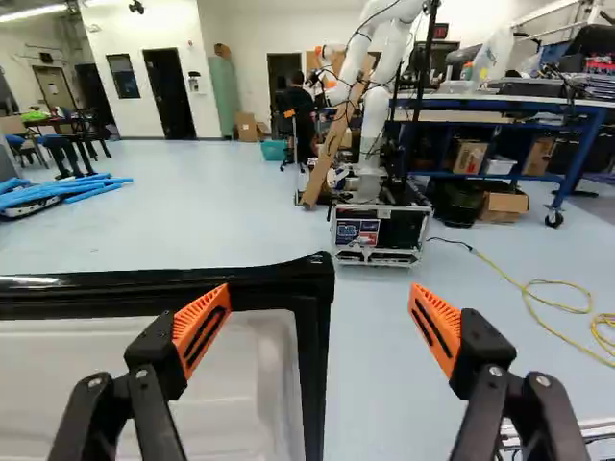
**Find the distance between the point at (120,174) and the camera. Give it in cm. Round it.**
339 cm

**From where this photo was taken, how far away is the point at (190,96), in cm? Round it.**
557 cm

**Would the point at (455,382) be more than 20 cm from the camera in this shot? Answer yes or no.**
No

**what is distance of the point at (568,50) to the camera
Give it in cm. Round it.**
358 cm

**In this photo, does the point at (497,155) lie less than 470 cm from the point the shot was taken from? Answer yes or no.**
Yes

